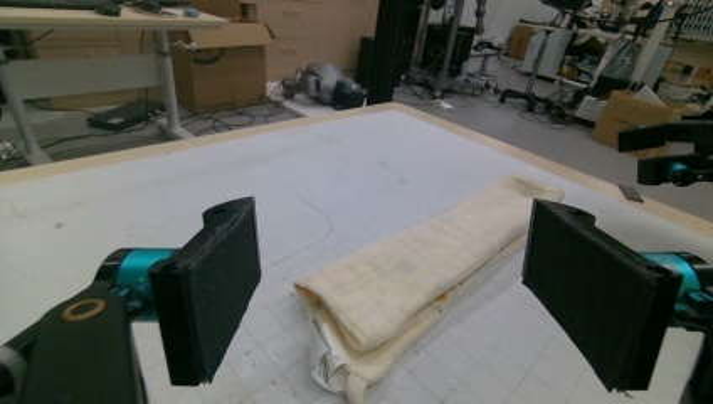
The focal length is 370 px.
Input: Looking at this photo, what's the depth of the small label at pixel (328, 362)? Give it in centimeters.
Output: 20.9 cm
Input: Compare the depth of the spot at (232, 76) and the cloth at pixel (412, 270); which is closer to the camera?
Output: the cloth at pixel (412, 270)
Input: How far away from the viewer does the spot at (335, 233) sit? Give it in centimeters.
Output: 32.7 cm
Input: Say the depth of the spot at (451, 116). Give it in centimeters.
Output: 281.9 cm
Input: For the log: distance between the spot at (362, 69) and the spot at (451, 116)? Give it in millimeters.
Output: 902 mm
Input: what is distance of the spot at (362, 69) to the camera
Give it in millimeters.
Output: 3153 mm
